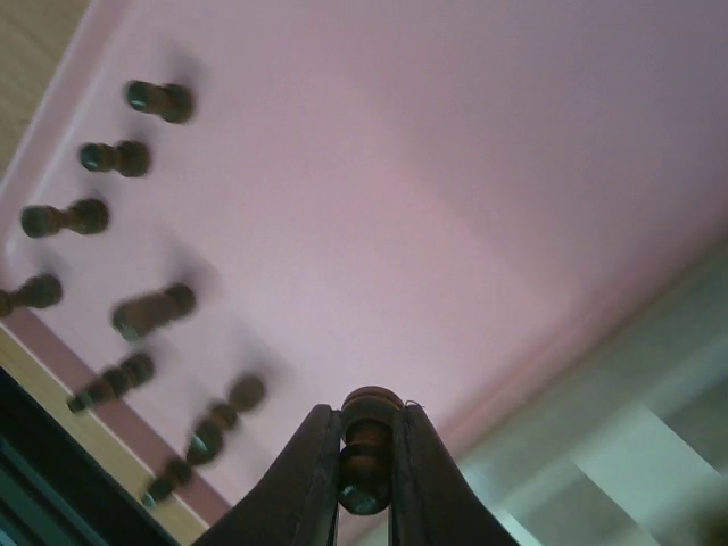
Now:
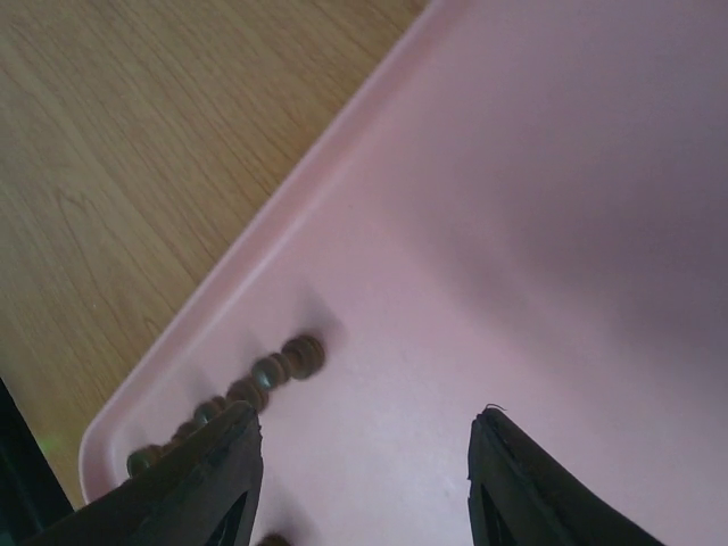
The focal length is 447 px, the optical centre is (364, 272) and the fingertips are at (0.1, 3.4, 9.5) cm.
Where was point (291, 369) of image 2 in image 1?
[163, 104]
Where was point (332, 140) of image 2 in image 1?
out of view
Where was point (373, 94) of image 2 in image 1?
out of view
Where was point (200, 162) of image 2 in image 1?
out of view
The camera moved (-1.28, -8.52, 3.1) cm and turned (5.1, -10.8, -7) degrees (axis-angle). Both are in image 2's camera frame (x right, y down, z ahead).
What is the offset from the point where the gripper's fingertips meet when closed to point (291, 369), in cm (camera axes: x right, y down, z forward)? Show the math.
In image 1: (163, 104)
Lens distortion: small
Without the rotation = (163, 104) rotated by (-5.1, 10.8, 7) degrees = (279, 140)
Parallax in y = 140 - 369 = -229 px
Pixels from centre = 140 - 272 = -132 px
Depth = (focal length * move down - pixels from centre * move ahead) / parallax = (447 * (-8.52) - (-132) * 3.1) / (-229) = (-3808.44 - (-409.2)) / (-229) = -3399.24 / (-229) = 14.8 cm
Right of the camera = (x - centre x) * depth / focal length = (291 - 364) * 14.8 / 447 = -2.4 cm
Down from the camera = (y - centre y) * depth / focal length = (369 - 272) * 14.8 / 447 = 3.2 cm
Offset = (right, down, depth) - fingertips = (-2.4, 3.2, 14.8) - (0.1, 3.4, 9.5) = (-2.5, -0.2, 5.3) cm
Between the fingers? no
